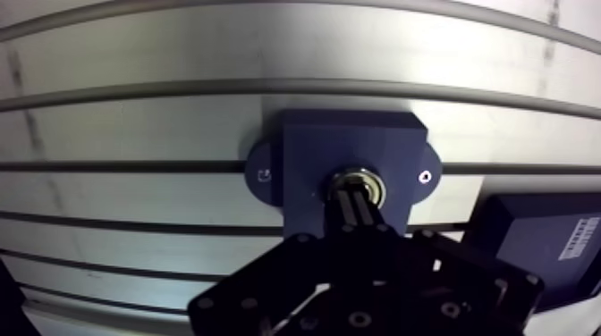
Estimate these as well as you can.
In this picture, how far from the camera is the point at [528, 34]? About 6.2 inches from the camera.
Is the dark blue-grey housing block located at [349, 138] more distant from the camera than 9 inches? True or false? false
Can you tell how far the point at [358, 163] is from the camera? Approximately 6.9 inches.
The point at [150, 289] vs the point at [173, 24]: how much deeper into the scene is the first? It's 4.1 inches deeper.
